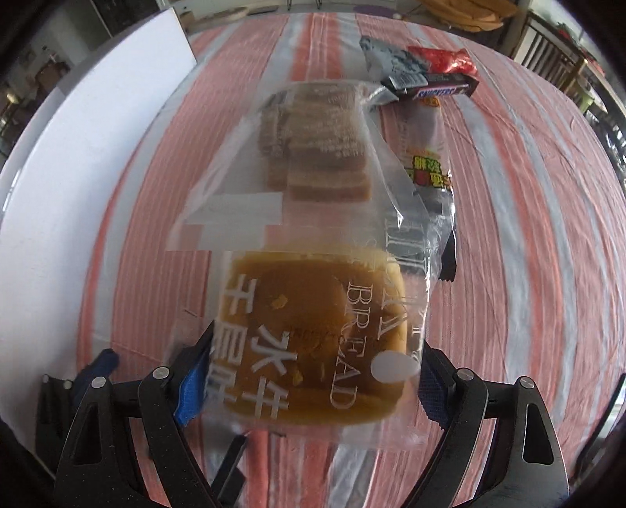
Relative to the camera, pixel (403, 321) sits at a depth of 7.2 cm.
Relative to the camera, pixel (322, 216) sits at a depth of 8.3 cm.
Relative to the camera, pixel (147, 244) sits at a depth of 13.5 cm.
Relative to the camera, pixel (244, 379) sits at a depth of 6.9 cm.
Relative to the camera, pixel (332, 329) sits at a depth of 7.1 cm.
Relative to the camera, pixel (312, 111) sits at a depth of 9.7 cm.
